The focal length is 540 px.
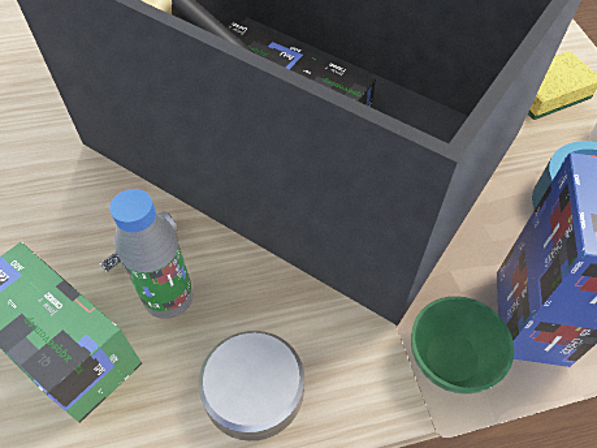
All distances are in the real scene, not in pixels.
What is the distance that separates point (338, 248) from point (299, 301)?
0.08 metres

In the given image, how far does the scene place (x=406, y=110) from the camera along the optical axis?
65.8 cm

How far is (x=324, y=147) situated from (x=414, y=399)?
231 mm

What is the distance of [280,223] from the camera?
489 millimetres

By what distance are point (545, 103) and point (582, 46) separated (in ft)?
0.57

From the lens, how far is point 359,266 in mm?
460

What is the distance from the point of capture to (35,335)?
1.354 feet

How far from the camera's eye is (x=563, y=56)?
680 millimetres

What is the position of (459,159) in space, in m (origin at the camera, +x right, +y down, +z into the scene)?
(0.095, -0.038, 0.318)

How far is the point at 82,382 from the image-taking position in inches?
16.32

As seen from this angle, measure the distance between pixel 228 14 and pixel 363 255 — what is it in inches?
16.88

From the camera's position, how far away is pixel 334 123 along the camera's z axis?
0.35 m

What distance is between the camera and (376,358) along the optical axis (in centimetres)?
47.7

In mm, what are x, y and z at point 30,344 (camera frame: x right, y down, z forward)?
(-198, 90, 408)

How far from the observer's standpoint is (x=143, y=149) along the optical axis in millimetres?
545

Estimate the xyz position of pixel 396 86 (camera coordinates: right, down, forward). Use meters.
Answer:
(0.122, -0.169, 0.682)
